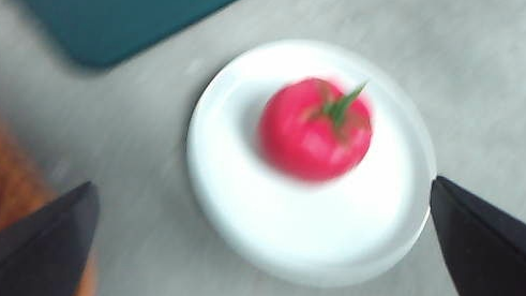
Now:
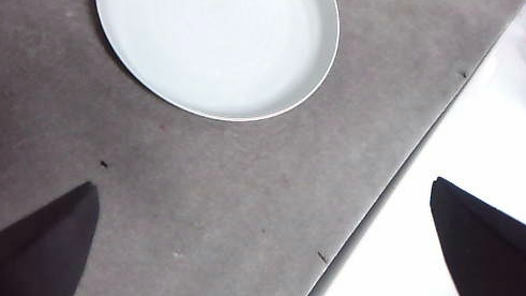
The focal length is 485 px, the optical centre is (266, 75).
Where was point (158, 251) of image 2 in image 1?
out of view
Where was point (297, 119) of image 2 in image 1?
[397, 274]
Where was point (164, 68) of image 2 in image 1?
[256, 222]
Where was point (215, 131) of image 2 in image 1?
[311, 292]
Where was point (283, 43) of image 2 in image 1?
[375, 187]
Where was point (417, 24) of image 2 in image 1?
[516, 155]
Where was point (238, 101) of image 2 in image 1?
[333, 256]
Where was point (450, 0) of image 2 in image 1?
out of view
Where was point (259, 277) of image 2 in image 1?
out of view
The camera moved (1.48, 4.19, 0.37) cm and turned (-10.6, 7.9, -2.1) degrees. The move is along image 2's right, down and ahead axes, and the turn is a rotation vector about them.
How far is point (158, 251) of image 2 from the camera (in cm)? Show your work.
Same point in image 1: out of view, so can't triangulate
Estimated depth: about 29.9 cm
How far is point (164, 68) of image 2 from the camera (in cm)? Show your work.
Same point in image 1: (256, 222)
Lens distortion: small
Corrected for the turn = (256, 222) rotated by (10.6, -7.9, 2.1) degrees = (186, 128)
Parallax in y = 128 - 68 = 60 px
Pixels from centre = 128 - 75 = 53 px
Depth = (focal length * move down - pixels from centre * move ahead) / parallax = (485 * 4.19 - 53 * 0.37) / 60 = (2032.15 - 19.61) / 60 = 2012.54 / 60 = 33.5 cm
